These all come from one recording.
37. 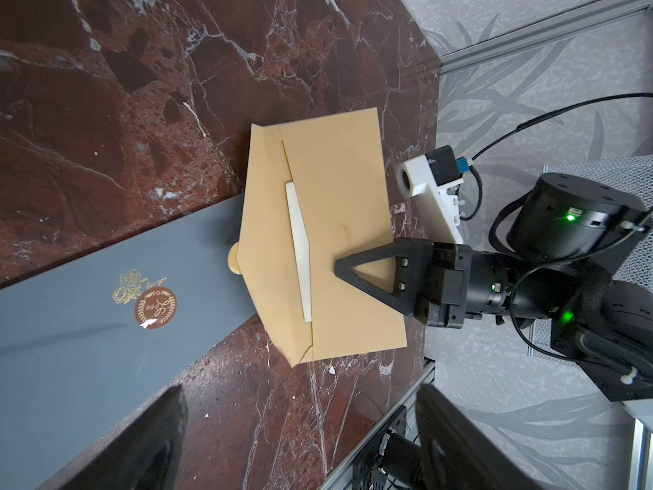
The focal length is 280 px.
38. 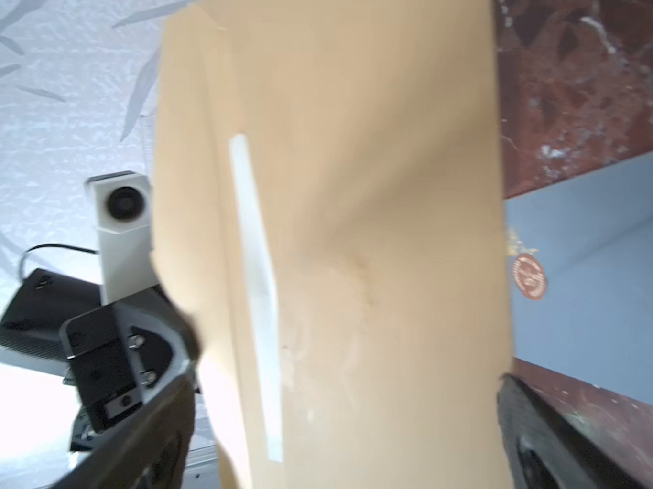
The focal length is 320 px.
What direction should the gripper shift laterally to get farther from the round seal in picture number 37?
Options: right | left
right
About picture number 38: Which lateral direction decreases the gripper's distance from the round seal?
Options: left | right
right
